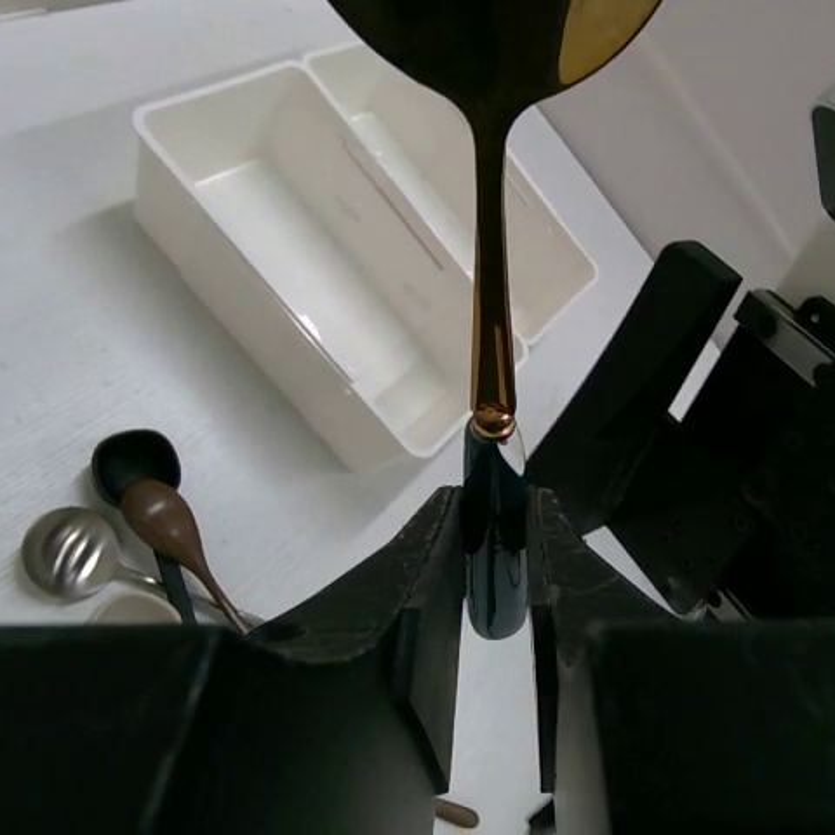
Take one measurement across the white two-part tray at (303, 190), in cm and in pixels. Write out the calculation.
Actual span ~ 24.9 cm
Edge pixels: (305, 61), (305, 418)
Span in the image = 418 - 61 = 357 px
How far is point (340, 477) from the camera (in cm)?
49.3
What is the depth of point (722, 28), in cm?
67.1
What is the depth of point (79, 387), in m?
0.41
